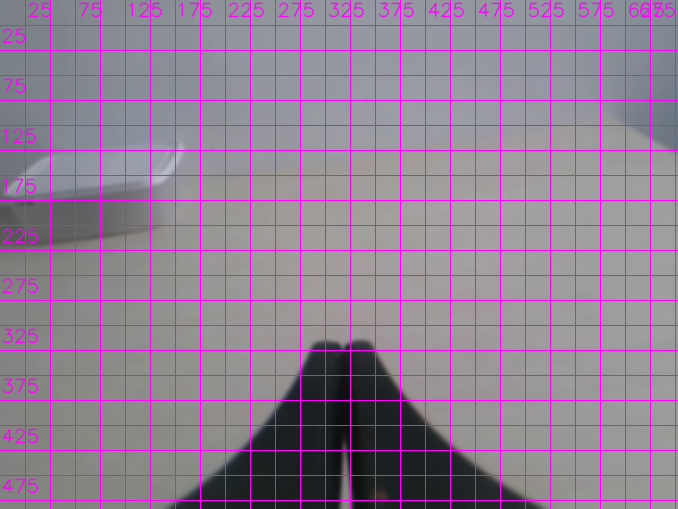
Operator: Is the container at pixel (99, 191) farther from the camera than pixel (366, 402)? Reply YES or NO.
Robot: YES.
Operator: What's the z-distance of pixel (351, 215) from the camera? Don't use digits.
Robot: Fifty-eight centimetres.
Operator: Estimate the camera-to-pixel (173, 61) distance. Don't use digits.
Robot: Sixty-three centimetres.
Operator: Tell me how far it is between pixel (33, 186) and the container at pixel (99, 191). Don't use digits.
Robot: Nine centimetres.
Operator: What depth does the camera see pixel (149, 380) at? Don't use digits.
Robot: Forty centimetres.
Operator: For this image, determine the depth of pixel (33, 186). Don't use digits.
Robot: Sixty centimetres.
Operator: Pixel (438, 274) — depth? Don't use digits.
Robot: Forty-six centimetres.
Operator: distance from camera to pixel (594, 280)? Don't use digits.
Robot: Forty-three centimetres.
